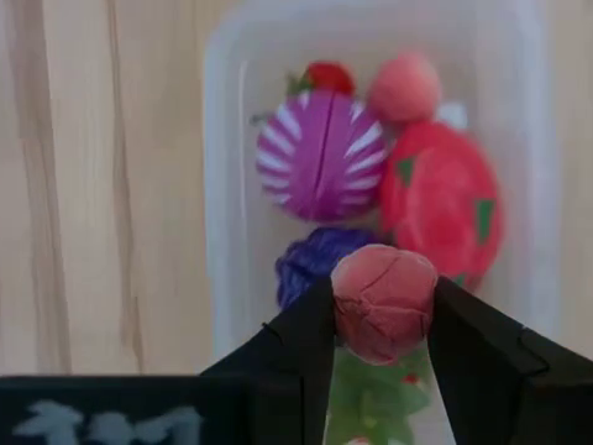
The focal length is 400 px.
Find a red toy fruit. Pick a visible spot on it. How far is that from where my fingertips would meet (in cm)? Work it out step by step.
Where the fingertips would meet: pixel (378, 292), depth: about 10.9 cm
Red toy fruit: pixel (441, 202), depth: about 14.0 cm
Forward = object depth - fingertip depth = 14.0 - 10.9 = 3.1 cm
Right of the fingertips: about 2.5 cm
Down from the fingertips: about -2.6 cm
Total distance = sqrt(forward^2 + right^2 + down^2) = sqrt(3.1^2 + 2.5^2 + (-2.6)^2) = 4.8 cm
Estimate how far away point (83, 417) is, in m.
0.035
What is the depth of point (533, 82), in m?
0.177
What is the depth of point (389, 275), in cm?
9.3
